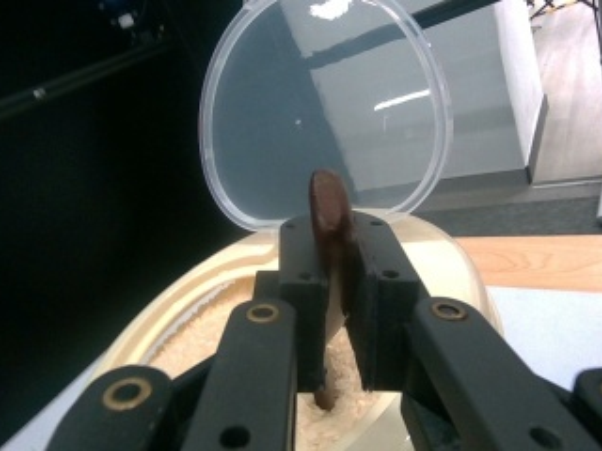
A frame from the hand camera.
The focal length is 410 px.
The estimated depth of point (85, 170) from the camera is one hundred thirteen centimetres.
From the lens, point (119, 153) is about one hundred twenty centimetres away.
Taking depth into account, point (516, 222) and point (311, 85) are one hundred fifty centimetres apart.
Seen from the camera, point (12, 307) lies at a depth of ninety-nine centimetres.
